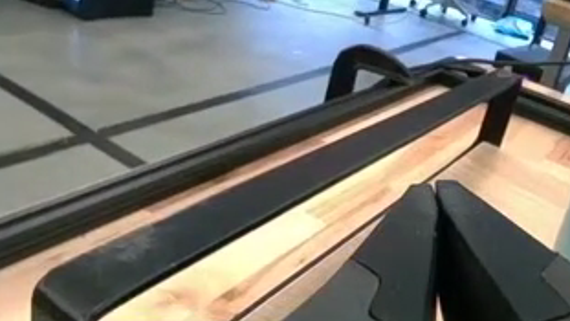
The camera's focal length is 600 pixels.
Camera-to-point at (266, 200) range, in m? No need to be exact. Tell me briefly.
Depth: 0.1 m.
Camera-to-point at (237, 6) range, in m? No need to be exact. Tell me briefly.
Depth: 4.3 m.
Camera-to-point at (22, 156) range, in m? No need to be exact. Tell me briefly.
Depth: 2.1 m.
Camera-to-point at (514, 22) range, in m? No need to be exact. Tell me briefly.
Depth: 4.7 m.
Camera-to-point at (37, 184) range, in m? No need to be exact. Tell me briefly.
Depth: 2.0 m.
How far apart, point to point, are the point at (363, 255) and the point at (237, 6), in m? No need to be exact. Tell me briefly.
I get 4.4 m.
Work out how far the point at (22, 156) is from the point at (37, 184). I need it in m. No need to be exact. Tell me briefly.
I get 0.2 m.
